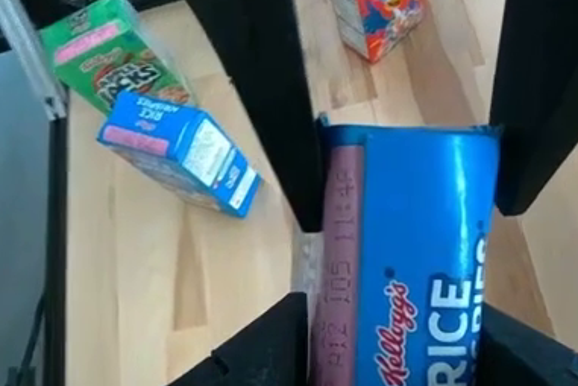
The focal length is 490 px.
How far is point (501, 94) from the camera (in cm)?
9.4
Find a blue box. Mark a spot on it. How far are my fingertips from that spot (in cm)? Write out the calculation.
Where the fingertips would meet: at (385, 311), depth ≈ 10.9 cm
Blue box: at (164, 134), depth ≈ 33.0 cm
Forward = object depth − fingertip depth = 33.0 − 10.9 = 22.1 cm
Right of the fingertips ≈ -12.7 cm
Down from the fingertips ≈ -8.1 cm
Straight-line distance = √(forward² + right² + down²) = √(22.1² + (-12.7)² + (-8.1)²) = 26.7 cm
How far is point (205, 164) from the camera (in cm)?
35.5
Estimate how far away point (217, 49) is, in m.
0.066
